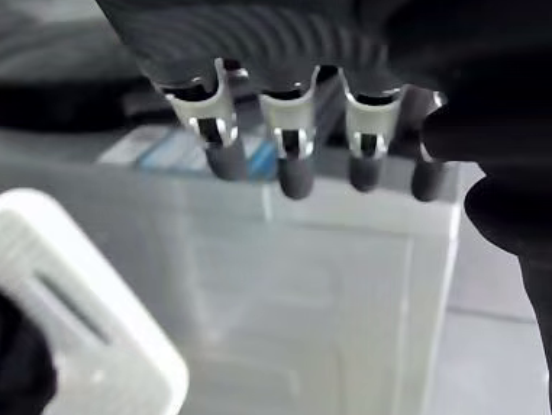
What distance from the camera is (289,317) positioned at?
370mm

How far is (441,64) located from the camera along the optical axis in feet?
0.215

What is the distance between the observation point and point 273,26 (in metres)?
0.092

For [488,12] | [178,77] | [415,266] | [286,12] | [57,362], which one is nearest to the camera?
[488,12]

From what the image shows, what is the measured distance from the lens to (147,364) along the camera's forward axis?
388 millimetres

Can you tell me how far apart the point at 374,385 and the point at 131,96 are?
0.324 meters

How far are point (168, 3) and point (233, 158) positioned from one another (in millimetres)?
86

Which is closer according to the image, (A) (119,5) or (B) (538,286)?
(B) (538,286)

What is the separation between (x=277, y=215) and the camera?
320 millimetres

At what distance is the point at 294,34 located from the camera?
0.093 metres

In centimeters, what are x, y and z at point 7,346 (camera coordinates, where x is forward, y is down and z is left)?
(32.8, 9.9, 18.7)

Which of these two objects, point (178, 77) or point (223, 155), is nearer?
point (178, 77)

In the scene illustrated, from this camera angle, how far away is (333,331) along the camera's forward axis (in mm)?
362

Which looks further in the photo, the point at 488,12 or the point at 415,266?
the point at 415,266

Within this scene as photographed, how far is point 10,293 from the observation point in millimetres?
340

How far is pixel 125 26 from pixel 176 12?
0.048ft

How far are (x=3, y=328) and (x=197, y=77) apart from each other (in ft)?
0.967

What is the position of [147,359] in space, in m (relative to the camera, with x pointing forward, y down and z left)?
(0.384, 0.132, 0.110)

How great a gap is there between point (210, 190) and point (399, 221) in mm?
136

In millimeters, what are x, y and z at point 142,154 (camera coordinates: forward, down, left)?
(349, -37, 96)

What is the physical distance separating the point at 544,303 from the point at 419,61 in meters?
0.046

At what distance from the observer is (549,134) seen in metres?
0.054

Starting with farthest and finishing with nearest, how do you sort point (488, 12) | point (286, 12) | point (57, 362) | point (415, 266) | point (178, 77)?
point (57, 362) > point (415, 266) > point (178, 77) > point (286, 12) > point (488, 12)
